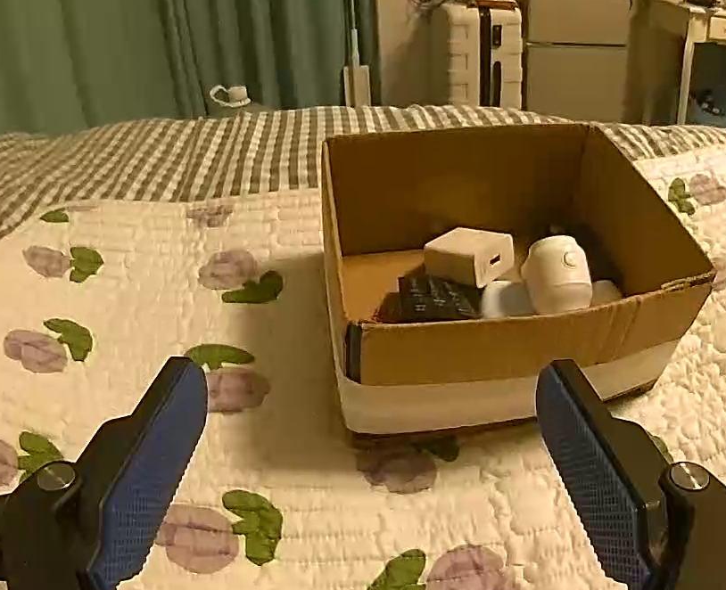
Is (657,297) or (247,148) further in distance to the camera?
(247,148)

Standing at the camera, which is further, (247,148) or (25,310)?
(247,148)

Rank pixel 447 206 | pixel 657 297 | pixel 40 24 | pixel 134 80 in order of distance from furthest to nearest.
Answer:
pixel 134 80 > pixel 40 24 > pixel 447 206 > pixel 657 297

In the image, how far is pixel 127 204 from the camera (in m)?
0.471

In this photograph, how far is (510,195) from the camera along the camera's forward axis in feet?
1.396

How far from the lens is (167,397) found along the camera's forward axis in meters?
0.103

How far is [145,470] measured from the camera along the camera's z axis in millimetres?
90

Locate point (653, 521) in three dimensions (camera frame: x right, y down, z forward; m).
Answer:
(0.045, 0.037, 0.073)

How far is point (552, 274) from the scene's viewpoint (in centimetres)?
33.8

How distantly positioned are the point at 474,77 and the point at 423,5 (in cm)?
44.4

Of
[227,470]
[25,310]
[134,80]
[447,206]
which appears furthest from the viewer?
[134,80]

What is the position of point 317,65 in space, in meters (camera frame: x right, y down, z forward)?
(-0.199, -0.968, 2.180)

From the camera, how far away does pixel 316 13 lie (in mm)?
2049

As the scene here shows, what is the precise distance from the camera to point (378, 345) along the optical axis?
0.825 feet

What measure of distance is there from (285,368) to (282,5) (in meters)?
2.068

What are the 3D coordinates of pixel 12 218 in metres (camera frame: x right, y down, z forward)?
(-0.327, -0.061, 0.434)

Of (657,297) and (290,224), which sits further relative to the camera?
(290,224)

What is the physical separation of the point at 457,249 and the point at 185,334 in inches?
8.04

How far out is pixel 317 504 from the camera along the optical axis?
286 millimetres

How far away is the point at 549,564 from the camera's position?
0.827 ft

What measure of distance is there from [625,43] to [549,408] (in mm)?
2033

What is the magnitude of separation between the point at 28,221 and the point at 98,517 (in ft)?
1.512

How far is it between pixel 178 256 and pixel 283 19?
194.2 centimetres
